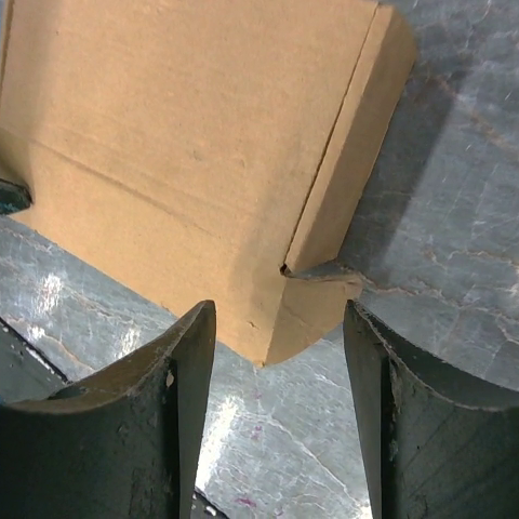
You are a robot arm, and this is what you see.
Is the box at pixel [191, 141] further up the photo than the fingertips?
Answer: Yep
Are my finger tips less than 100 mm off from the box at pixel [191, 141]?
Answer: Yep
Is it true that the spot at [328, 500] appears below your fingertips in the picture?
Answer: Yep
